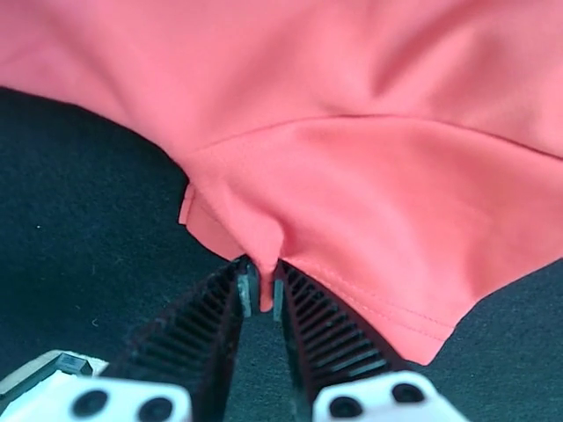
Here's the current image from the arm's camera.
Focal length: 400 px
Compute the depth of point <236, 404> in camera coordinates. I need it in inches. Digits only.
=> 8.4
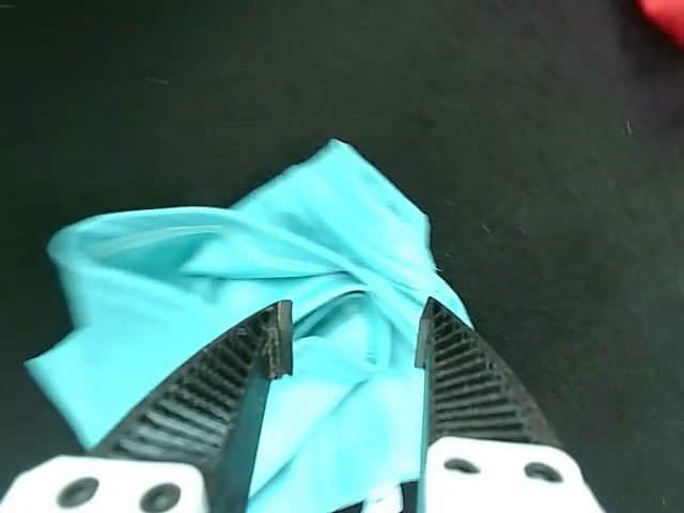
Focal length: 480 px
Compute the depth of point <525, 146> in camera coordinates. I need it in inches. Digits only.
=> 8.2
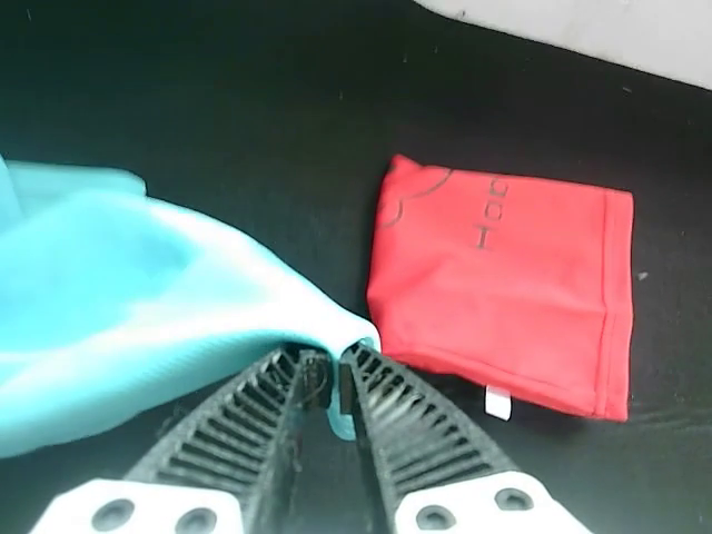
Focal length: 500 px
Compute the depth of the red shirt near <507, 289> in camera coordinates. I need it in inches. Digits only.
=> 11.4
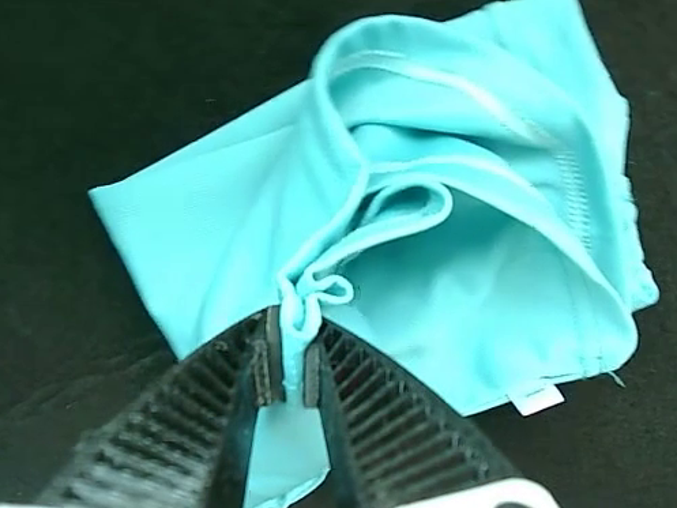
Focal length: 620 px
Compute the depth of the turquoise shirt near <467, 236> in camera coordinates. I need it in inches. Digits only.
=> 7.1
